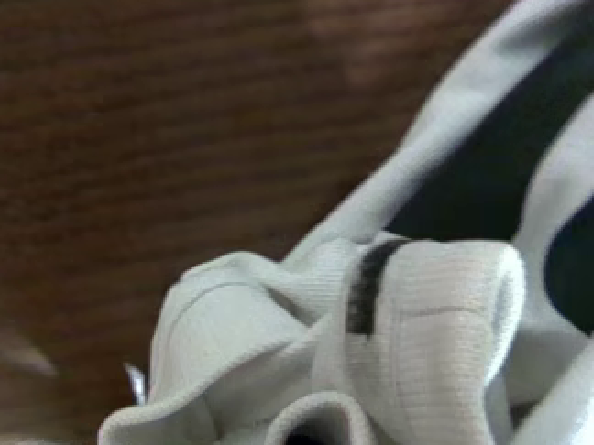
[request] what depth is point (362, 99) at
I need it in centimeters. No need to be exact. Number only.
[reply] 9
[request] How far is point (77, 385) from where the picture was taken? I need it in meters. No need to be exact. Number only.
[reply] 0.09
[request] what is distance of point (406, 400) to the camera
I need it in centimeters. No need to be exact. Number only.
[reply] 8
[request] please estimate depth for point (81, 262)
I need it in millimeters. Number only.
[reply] 84
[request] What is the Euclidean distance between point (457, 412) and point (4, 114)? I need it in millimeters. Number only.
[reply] 69
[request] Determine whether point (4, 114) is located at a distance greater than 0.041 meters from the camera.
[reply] Yes.
